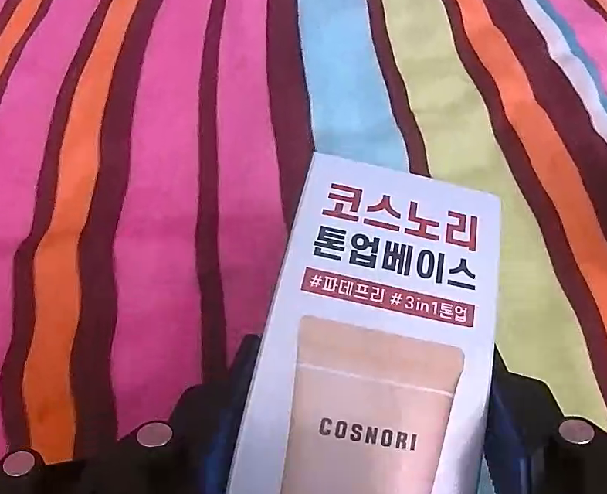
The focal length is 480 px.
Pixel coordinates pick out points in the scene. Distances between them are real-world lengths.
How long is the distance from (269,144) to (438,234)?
79 millimetres

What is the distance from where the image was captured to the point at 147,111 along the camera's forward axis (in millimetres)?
166

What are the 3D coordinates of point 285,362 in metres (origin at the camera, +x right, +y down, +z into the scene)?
(-0.004, 0.022, 0.087)

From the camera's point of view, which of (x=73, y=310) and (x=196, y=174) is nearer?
(x=73, y=310)

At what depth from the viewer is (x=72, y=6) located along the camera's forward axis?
20.6 cm

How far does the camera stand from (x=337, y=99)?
168 millimetres

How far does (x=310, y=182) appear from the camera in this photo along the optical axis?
105mm

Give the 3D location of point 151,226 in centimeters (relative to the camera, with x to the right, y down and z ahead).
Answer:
(-4.8, -0.6, 14.3)

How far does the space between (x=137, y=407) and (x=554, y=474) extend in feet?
0.330

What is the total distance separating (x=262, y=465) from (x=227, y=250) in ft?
0.234

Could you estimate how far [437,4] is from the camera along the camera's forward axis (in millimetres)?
198

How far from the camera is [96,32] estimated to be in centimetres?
19.3

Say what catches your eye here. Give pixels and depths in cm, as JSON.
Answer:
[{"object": "COSNORI box", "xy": [373, 348], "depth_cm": 8.7}]

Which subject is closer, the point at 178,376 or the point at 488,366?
the point at 488,366

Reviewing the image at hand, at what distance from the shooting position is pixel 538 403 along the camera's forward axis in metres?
0.080

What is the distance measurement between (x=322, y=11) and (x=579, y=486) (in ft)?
0.656

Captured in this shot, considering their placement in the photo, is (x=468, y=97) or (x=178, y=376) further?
(x=468, y=97)

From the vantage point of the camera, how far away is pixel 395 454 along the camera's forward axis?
0.080 m
